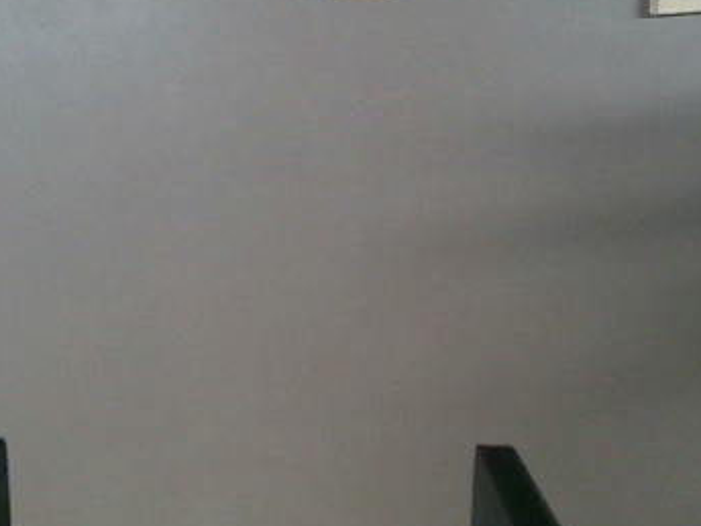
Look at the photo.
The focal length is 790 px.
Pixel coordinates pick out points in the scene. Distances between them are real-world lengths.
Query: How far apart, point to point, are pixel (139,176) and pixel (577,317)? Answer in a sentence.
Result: The direct distance between pixel (139,176) and pixel (577,317) works out to 15 in.
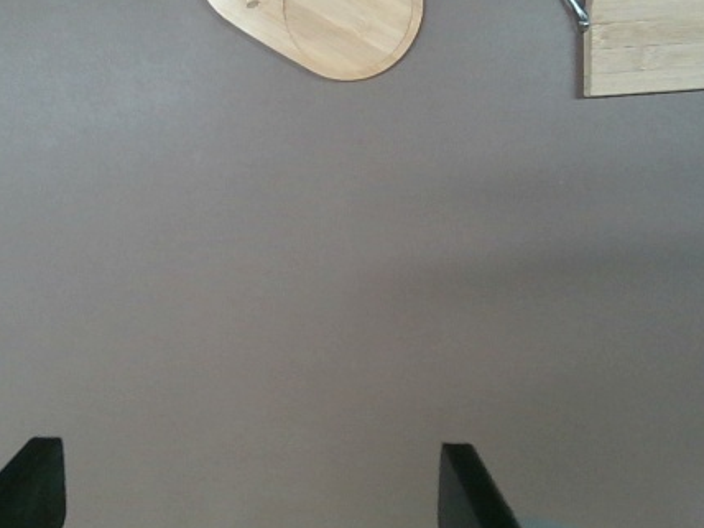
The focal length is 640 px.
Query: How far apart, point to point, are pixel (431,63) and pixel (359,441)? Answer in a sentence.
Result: The direct distance between pixel (431,63) and pixel (359,441) works out to 15 in.
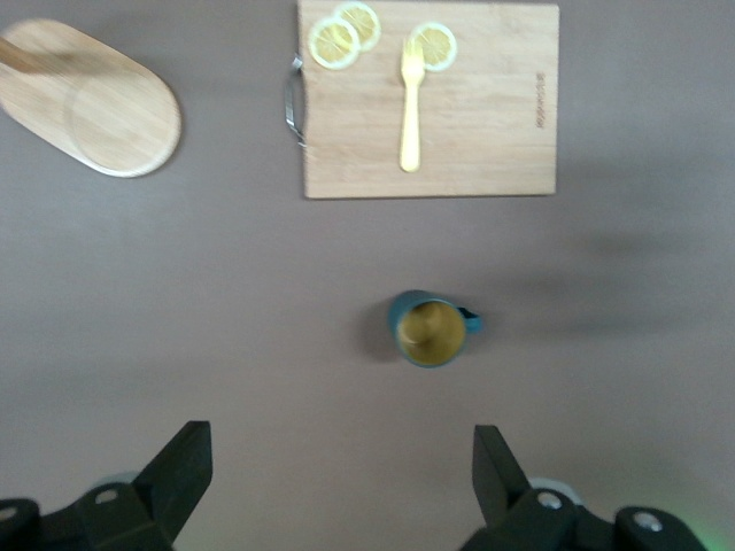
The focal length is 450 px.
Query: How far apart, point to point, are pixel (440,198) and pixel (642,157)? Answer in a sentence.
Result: The direct distance between pixel (440,198) and pixel (642,157) works out to 12 in.
